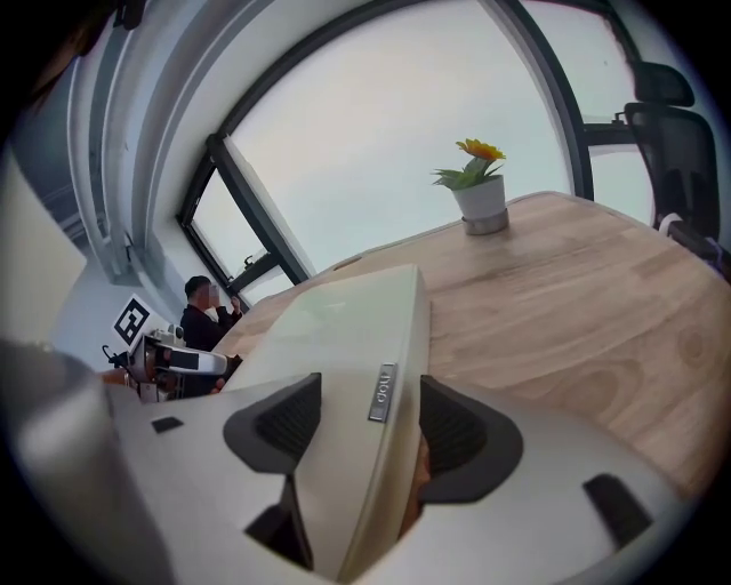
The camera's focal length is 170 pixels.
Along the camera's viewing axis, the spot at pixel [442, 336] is 6.9 in out.
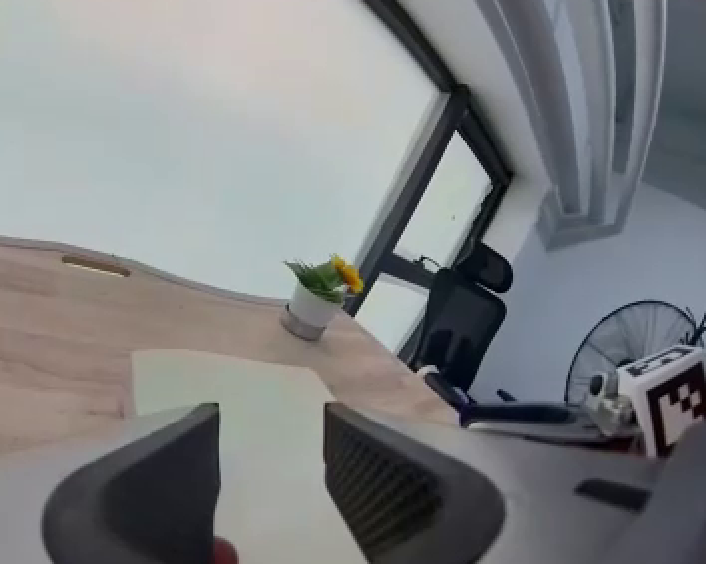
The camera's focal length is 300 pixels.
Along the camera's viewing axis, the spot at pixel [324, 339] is 26.7 in out.
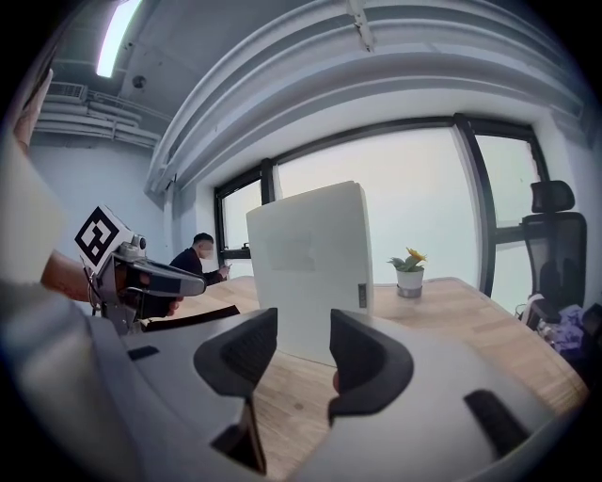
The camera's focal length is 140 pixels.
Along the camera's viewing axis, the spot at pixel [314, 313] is 9.0 in out.
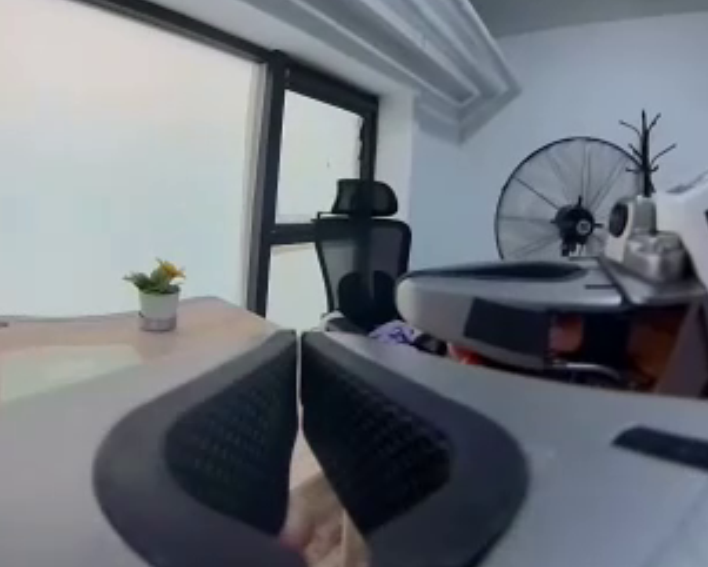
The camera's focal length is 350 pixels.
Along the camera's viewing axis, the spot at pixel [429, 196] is 101.7 in out.
